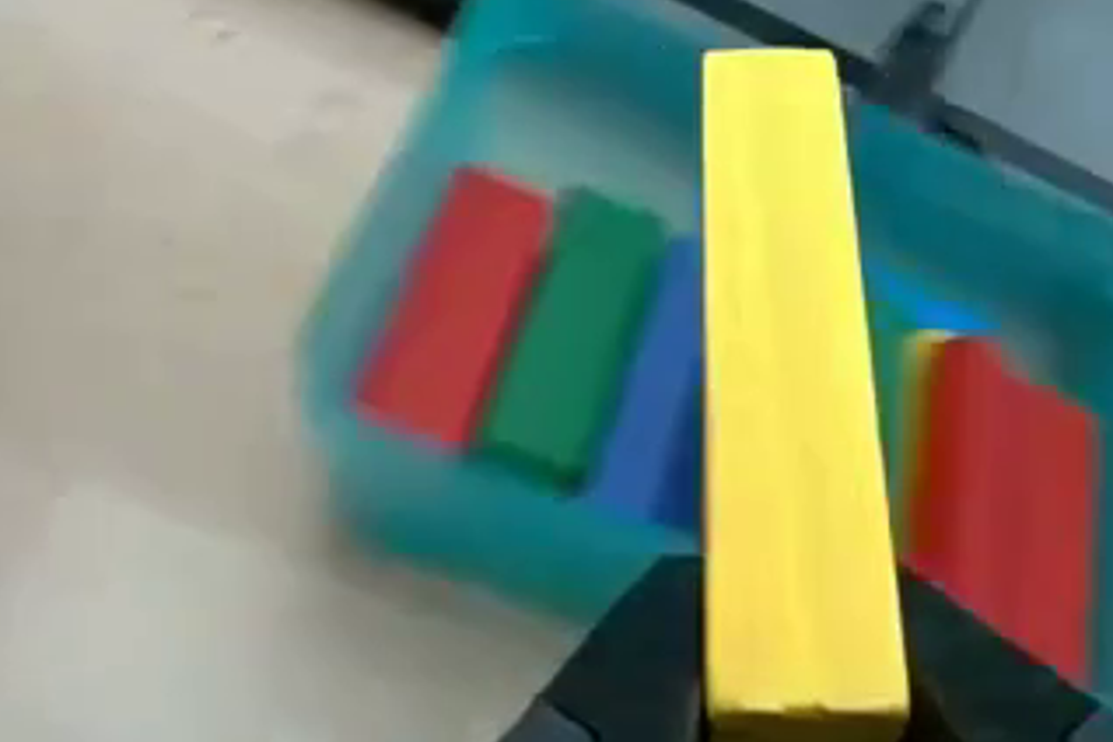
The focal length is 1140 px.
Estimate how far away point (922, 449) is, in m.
0.268
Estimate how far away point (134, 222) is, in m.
0.266
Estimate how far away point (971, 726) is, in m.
0.072
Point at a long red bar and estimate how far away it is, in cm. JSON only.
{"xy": [428, 376], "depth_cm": 23.5}
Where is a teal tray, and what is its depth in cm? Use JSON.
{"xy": [561, 103], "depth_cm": 27.8}
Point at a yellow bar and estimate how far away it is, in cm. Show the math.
Position in the image: (799, 572)
Edges: (707, 432), (875, 429)
Apparent size = sqrt((875 - 707)^2 + (432 - 429)^2) = 168 px
Actual size: about 1.4 cm
Distance from the camera = focal length * actual size / apparent size = 1140 * 1.4 / 168 = 9.5 cm
